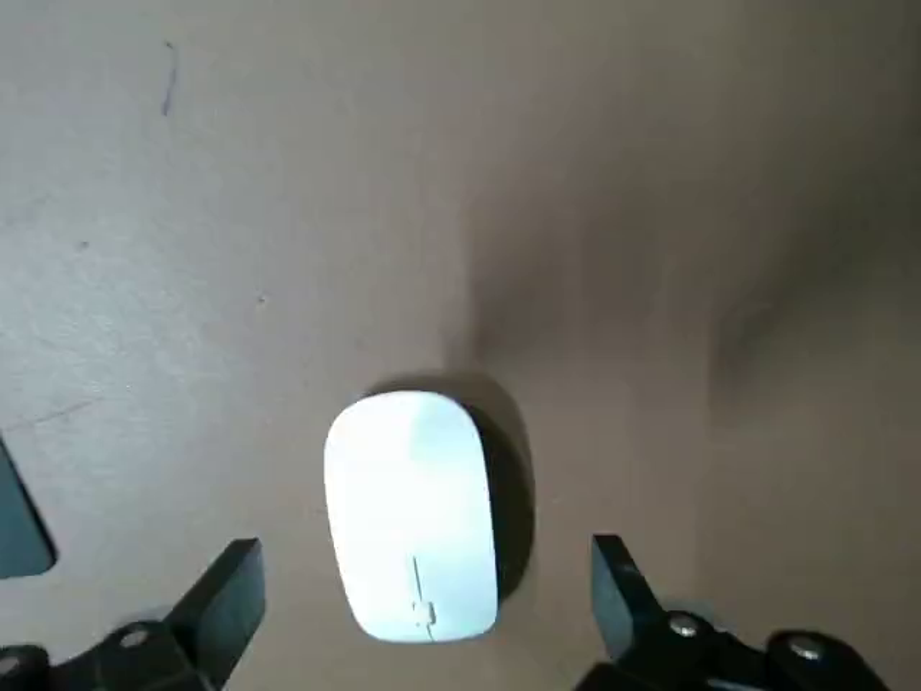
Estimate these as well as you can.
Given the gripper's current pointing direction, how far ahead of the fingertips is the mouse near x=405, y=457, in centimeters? approx. 4.4 cm
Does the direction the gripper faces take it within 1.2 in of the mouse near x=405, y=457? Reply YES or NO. YES
